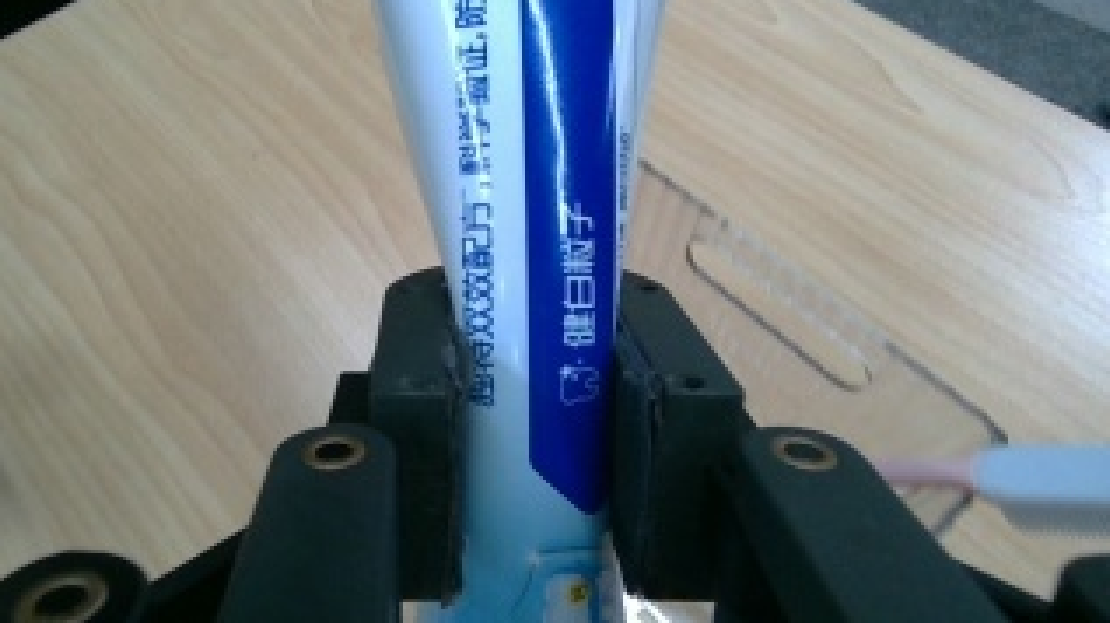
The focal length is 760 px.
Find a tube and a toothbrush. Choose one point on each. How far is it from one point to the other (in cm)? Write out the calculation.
Tube: pixel (537, 131), depth ≈ 7.6 cm
Toothbrush: pixel (1080, 484), depth ≈ 13.5 cm
Offset across the image ≈ 11.5 cm
Depth offset = 13.5 - 7.6 = 5.9 cm
Distance = sqrt(offset across the image^2 + depth offset^2) = sqrt(11.5^2 + 5.9^2) = 12.9 cm
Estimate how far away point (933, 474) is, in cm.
15.5
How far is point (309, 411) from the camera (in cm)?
29.3
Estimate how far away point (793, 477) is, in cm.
6.7
